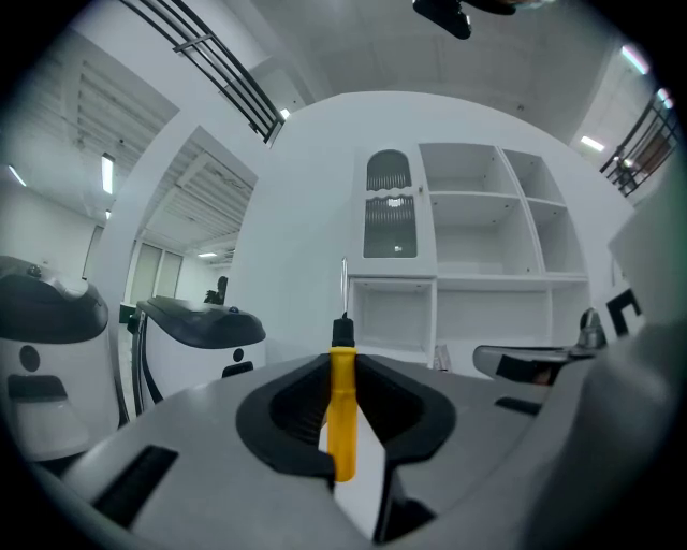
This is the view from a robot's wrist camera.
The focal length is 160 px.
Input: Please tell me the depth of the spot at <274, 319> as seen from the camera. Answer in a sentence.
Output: The spot at <274, 319> is at a depth of 0.992 m.
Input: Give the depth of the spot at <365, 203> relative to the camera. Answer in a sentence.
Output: The distance between the lens and the spot at <365, 203> is 0.617 m.
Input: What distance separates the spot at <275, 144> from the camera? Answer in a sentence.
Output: The distance between the lens and the spot at <275, 144> is 1.657 m.
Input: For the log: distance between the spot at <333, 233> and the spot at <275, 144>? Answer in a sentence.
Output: The segment joining the spot at <333, 233> and the spot at <275, 144> has a length of 1.768 m.
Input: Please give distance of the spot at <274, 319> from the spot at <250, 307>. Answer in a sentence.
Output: As the crow flies, the spot at <274, 319> to the spot at <250, 307> is 0.262 m.
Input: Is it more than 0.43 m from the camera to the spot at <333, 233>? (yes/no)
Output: yes
